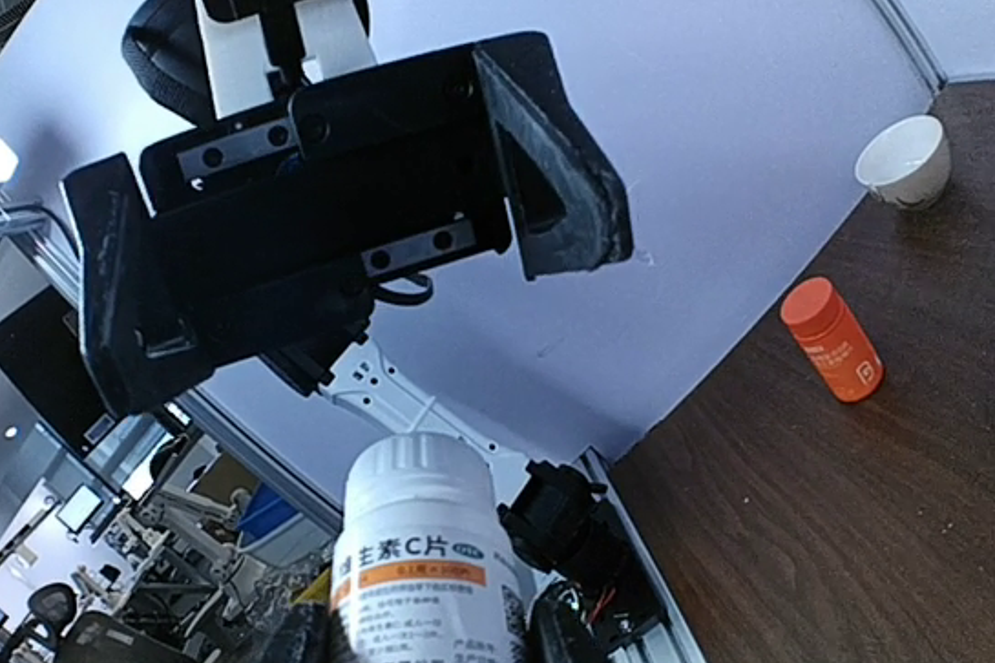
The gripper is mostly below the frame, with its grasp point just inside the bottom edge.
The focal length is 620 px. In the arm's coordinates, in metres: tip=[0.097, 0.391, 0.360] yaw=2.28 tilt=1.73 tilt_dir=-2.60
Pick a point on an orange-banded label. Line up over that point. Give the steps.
Orange-banded label: pixel (426, 570)
Where the gripper would land: (439, 634)
Offset right in the picture ≈ 0.009 m (measured parallel to the ground, though from here the point appears left of the landing spot)
Offset up in the picture ≈ -0.003 m
Picture right, in the arm's axes = (cos(yaw), sin(yaw)) = (cos(2.28), sin(2.28)) = (-0.651, 0.759)
Picture up, in the arm's axes = (-sin(yaw), cos(yaw)) = (-0.759, -0.651)
Move = offset right · picture right + offset up · picture up = 0.009 · (-0.651, 0.759) + (-0.003) · (-0.759, -0.651) = (-0.004, 0.009) m
Target = tip + move = (0.097, 0.391) + (-0.004, 0.009) = (0.093, 0.400) m
Length of the move = √((-0.004)² + 0.009²) = 0.010 m
Already lined up (within 0.02 m)? 0.010 < 0.02, so yes
